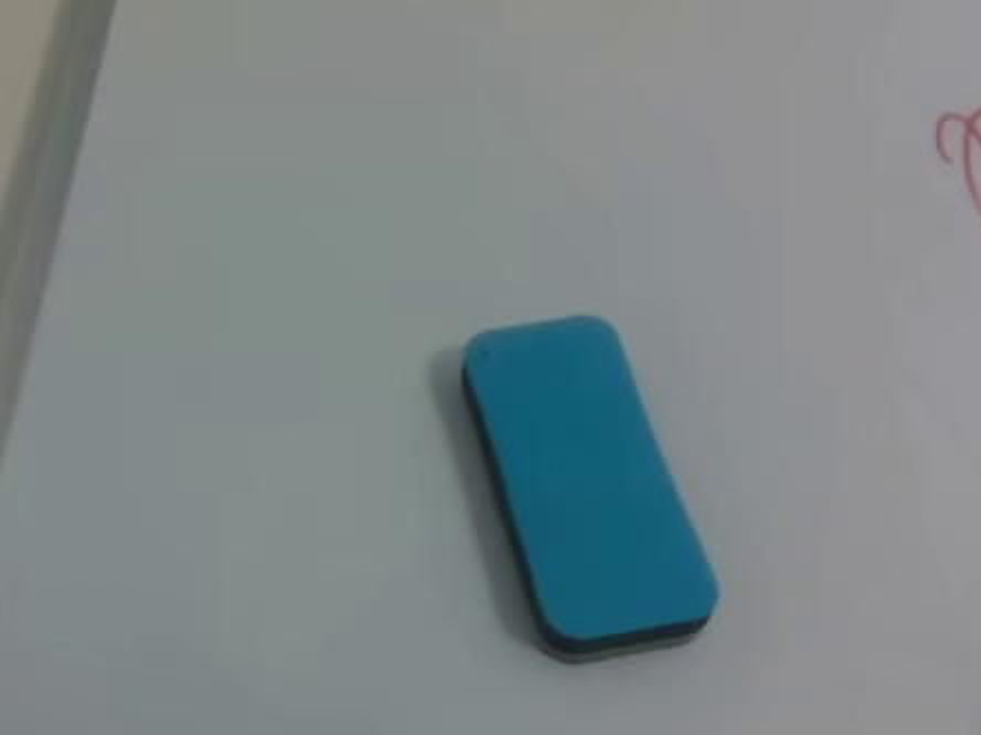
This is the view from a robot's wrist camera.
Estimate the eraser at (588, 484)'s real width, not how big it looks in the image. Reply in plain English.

It measures about 5.1 cm.

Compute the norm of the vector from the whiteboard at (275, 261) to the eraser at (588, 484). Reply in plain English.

The distance is about 13.7 cm.

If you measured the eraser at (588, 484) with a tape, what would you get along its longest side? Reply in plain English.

I'd put the eraser at (588, 484) at 10.8 cm.

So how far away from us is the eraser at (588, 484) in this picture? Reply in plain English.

The eraser at (588, 484) sits about 39.6 cm away.

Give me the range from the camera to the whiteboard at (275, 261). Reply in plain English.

That's 46.0 cm.

